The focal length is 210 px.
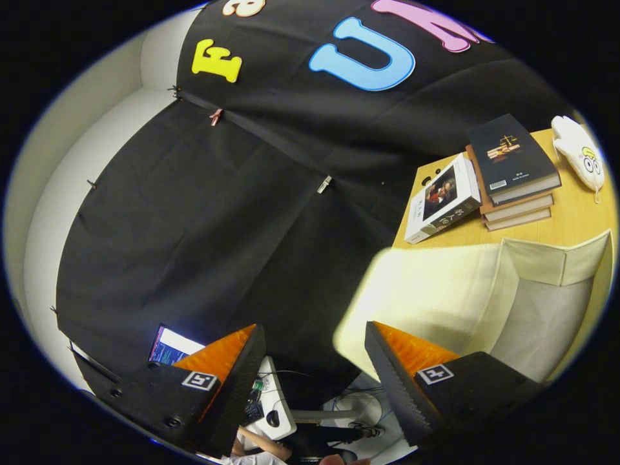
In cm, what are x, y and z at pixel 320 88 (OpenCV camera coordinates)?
(3.5, -59.4, 59.2)

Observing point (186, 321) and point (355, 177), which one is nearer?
point (186, 321)

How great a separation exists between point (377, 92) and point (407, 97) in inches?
3.94

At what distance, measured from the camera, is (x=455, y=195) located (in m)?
0.378

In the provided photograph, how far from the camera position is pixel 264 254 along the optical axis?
0.833m

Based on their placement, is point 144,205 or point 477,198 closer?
point 477,198

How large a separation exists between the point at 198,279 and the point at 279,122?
2.721 feet

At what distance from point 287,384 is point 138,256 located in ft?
3.201

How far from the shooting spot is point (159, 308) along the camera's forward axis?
2.168ft

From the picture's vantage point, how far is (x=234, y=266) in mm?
790

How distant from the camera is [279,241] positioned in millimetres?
859

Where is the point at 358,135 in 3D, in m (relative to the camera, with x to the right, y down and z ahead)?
(0.185, -0.431, 0.723)

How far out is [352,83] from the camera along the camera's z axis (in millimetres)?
527

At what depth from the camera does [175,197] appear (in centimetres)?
75.1

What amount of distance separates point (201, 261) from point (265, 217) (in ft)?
1.075

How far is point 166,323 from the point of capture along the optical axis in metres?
0.659

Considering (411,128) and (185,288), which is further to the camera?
(185,288)

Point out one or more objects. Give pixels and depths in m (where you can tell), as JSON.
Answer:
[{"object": "cream fabric storage box", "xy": [450, 296]}, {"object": "wooden table", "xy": [573, 223]}, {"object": "white-covered book", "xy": [443, 199], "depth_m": 0.431}, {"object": "lit screen", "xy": [169, 345], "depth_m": 0.530}]
